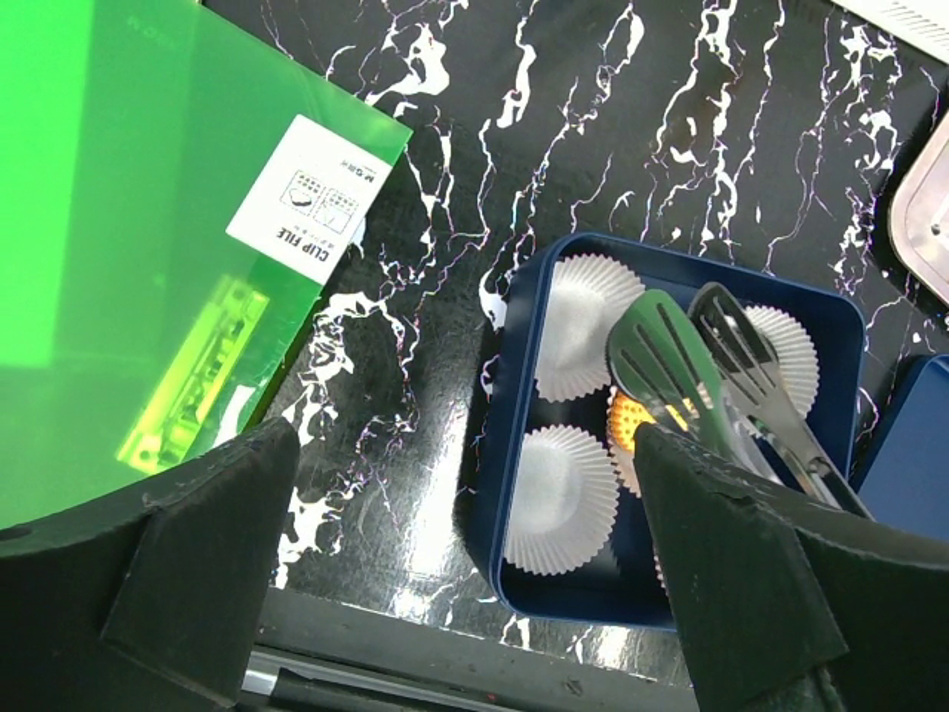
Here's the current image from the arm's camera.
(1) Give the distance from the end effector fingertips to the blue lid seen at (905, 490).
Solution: 37.3 cm.
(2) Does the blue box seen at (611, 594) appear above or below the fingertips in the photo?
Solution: Below.
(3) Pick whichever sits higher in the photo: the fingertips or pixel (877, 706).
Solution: The fingertips.
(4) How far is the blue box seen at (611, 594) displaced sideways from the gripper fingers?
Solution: Right: 7.9 cm.
